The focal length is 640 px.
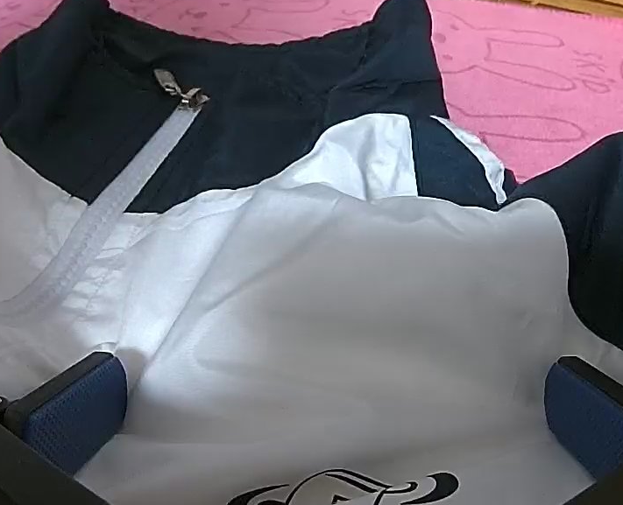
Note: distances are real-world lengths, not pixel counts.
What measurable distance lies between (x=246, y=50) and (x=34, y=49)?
0.093 meters

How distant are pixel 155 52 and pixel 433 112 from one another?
13.3 centimetres

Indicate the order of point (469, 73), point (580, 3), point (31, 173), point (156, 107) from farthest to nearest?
1. point (580, 3)
2. point (469, 73)
3. point (156, 107)
4. point (31, 173)

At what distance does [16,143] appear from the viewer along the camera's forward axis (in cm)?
21.8

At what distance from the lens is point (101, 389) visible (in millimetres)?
116

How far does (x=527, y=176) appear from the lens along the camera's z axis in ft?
0.758

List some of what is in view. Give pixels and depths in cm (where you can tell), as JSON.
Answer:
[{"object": "pink desk", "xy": [588, 65], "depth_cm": 30.8}, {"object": "jacket", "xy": [237, 240]}]

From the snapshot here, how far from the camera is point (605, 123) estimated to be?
262 mm

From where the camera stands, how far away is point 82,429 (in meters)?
0.108

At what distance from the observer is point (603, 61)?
0.313m

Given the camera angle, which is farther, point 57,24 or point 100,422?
point 57,24

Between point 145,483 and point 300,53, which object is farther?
point 300,53

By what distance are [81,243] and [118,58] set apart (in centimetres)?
11.7

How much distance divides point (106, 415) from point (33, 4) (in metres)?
0.341

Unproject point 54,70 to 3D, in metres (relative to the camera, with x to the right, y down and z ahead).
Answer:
(-0.102, -0.070, 0.240)

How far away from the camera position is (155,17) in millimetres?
349

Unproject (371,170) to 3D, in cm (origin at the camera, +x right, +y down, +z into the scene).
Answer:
(1.7, -2.3, 18.5)

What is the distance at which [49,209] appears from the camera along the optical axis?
194 millimetres
